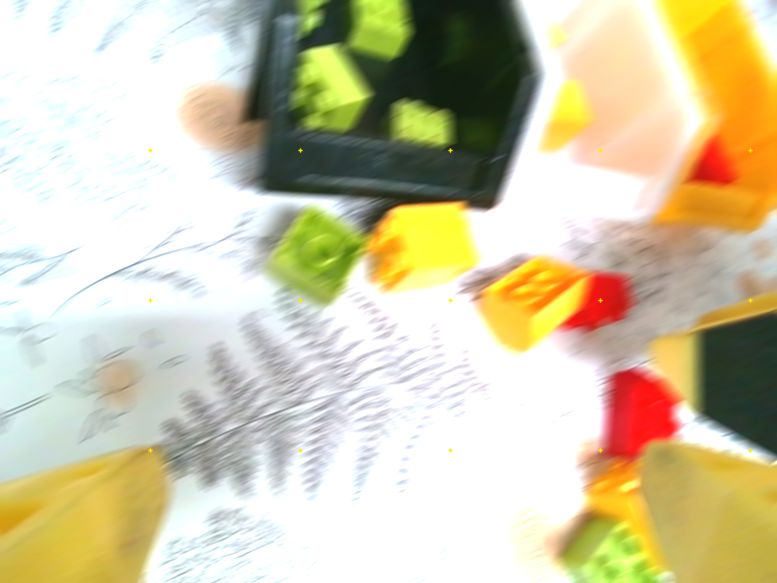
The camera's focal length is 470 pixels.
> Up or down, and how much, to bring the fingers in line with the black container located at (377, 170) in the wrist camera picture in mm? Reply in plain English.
About 29 mm up.
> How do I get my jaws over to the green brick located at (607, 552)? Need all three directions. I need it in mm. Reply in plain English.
Move the gripper 95 mm right, 127 mm down and 70 mm forward.
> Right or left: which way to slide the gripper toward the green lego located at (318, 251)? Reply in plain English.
Left.
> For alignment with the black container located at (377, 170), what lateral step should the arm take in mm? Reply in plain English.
My estimate is 9 mm left.
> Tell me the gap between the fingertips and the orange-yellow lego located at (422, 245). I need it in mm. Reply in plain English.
Approximately 132 mm.
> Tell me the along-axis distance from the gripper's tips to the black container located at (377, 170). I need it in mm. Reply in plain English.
About 144 mm.
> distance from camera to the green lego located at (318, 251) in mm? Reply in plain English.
Around 210 mm.
